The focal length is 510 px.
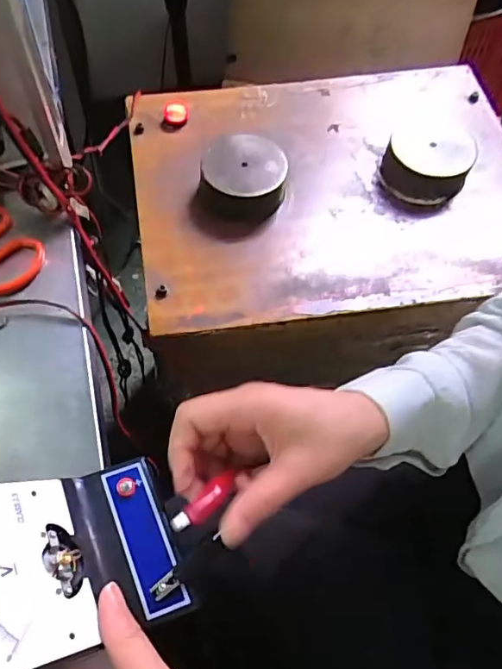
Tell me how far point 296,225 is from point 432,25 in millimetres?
924

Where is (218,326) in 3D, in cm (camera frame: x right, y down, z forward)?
(-3.4, -0.6, 51.8)

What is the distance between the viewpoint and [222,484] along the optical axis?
0.966 ft

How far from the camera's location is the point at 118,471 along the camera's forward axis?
0.301 m

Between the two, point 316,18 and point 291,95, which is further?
point 316,18

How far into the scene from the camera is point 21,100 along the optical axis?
1.302 feet

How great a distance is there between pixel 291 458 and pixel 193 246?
33.9cm

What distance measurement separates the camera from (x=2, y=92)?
0.394 meters

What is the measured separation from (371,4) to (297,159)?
728mm

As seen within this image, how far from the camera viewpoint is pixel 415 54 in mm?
1330

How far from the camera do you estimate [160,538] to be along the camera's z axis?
28.0 centimetres

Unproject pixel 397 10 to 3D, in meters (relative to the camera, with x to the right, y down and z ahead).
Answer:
(0.295, -0.663, 1.210)

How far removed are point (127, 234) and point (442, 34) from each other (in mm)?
837

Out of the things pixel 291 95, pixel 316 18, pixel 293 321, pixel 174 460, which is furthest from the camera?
pixel 316 18

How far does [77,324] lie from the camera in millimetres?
376

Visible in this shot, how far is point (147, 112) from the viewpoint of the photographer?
681mm

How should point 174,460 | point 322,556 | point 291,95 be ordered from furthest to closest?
point 291,95 → point 322,556 → point 174,460

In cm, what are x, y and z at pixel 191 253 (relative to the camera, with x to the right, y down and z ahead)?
(-6.6, -8.4, 56.2)

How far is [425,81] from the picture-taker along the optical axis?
0.741m

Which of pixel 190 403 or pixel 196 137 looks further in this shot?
pixel 196 137

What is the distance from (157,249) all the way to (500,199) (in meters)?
0.393

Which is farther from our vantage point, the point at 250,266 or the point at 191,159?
the point at 191,159

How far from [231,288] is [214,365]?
100 mm
